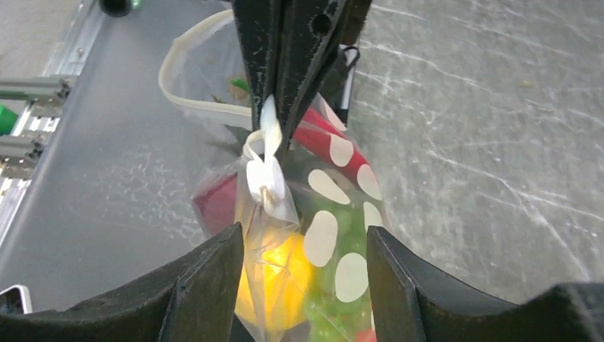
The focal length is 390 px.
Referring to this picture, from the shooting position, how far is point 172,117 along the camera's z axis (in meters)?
0.648

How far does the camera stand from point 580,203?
1.530ft

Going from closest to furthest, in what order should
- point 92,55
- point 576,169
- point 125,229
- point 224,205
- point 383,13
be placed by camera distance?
point 224,205, point 576,169, point 125,229, point 383,13, point 92,55

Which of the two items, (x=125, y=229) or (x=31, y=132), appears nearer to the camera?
(x=125, y=229)

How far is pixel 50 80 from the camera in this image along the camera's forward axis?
711 millimetres

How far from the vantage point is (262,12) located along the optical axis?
0.149 meters

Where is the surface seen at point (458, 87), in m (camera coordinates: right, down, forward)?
(0.233, -0.124, 0.569)

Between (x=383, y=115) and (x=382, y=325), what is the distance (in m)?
0.492

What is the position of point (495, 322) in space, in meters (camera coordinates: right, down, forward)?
(0.022, 0.017, 0.042)

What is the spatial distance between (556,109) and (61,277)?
74.2 centimetres

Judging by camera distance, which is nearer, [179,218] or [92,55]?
[179,218]

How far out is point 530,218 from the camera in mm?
472

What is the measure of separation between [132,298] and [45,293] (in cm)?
60.5

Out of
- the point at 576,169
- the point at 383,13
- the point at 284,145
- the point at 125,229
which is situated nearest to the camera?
the point at 284,145

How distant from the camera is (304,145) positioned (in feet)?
0.790

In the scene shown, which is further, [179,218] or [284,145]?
[179,218]

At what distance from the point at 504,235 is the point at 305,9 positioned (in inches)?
17.05

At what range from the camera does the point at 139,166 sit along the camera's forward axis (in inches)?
24.43

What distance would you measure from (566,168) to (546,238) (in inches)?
3.99

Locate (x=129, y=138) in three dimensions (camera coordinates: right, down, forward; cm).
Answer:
(-28.1, -5.3, 64.8)

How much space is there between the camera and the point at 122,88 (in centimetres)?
70.0

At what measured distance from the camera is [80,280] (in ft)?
1.831

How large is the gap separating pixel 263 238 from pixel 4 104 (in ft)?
2.563
